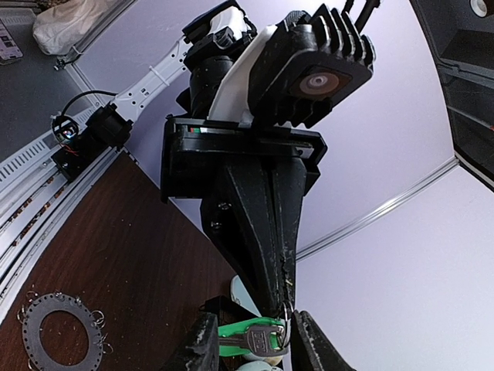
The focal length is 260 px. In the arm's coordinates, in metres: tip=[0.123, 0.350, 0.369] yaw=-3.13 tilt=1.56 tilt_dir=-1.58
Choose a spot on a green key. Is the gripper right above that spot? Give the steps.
Green key: at (235, 331)
Where the gripper would land: (14, 369)
Gap right in the picture ≈ 0.015 m
Gap up in the picture ≈ 0.012 m
Picture right, in the arm's axes = (cos(yaw), sin(yaw)) = (cos(-3.13), sin(-3.13)) = (-1.000, -0.012)
Picture up, in the arm's axes = (-sin(yaw), cos(yaw)) = (0.012, -1.000)
Move = gap right · picture right + gap up · picture up = 0.015 · (-1.000, -0.012) + 0.012 · (0.012, -1.000) = (-0.015, -0.012) m
New position = tip + move = (0.123, 0.350) + (-0.015, -0.012) = (0.108, 0.338) m
Length of the move = √((-0.015)² + (-0.012)²) = 0.019 m
Lined up (within 0.02 m)? 0.019 < 0.02, so yes
